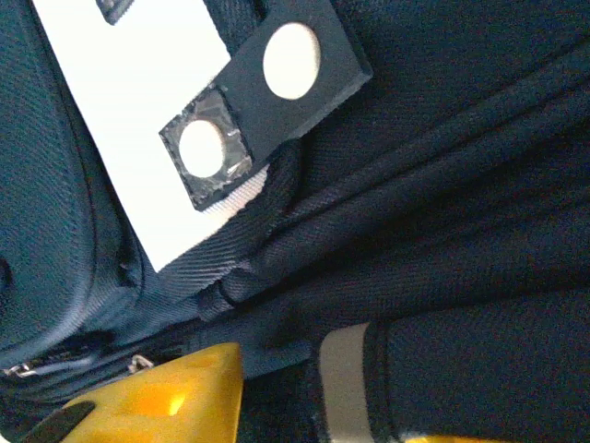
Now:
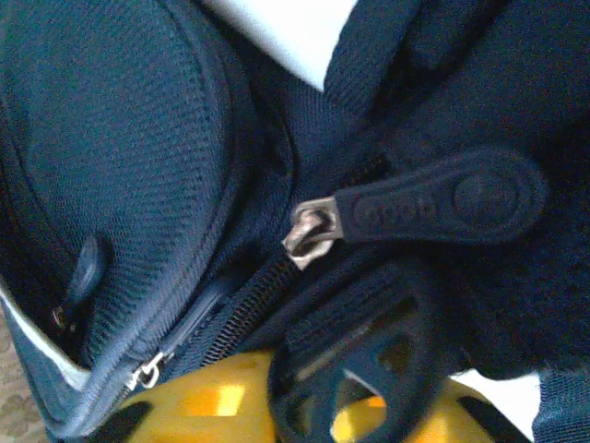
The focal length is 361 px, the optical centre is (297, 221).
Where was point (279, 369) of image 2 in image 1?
on the gripper
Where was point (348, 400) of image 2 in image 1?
on the gripper
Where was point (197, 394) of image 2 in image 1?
on the gripper
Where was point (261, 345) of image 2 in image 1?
on the gripper
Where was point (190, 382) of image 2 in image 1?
on the gripper
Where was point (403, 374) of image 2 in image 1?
on the gripper
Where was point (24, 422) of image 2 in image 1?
out of view
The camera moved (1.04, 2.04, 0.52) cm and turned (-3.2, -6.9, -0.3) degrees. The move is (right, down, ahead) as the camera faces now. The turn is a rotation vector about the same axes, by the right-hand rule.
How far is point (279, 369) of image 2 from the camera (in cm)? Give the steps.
In image 1: it moves with the camera, so can't triangulate
Estimated depth ≈ 7.4 cm
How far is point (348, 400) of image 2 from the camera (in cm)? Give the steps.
In image 1: it moves with the camera, so can't triangulate
Estimated depth ≈ 6.3 cm
